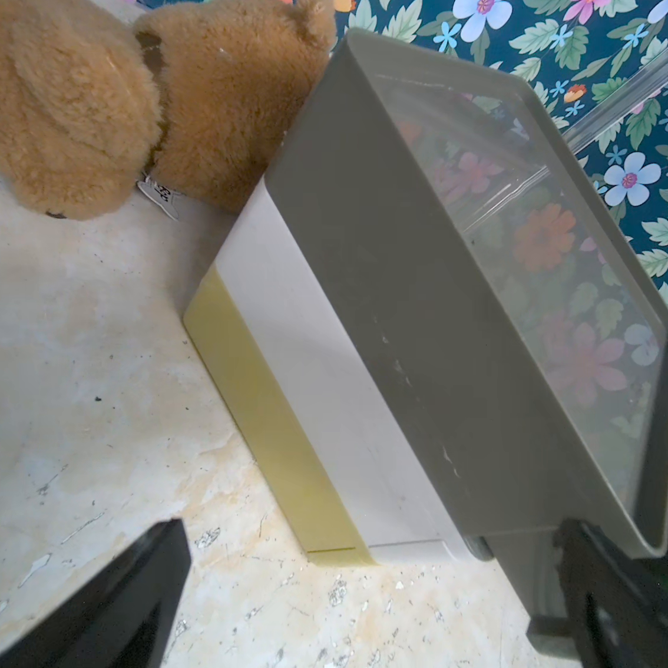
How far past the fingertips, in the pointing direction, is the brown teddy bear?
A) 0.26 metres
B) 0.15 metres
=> B)
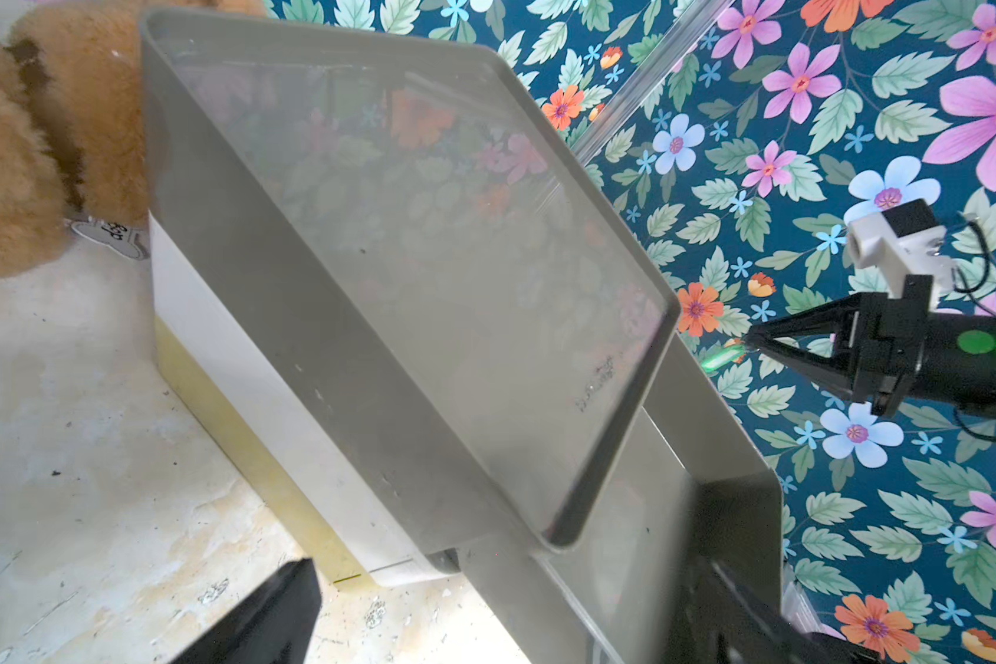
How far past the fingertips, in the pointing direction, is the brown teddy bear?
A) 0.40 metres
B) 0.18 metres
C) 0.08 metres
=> B)
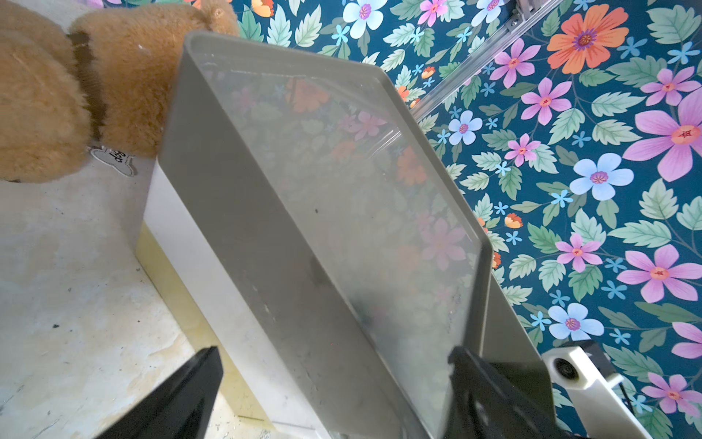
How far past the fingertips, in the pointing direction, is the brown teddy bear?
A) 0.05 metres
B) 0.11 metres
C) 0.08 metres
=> B)
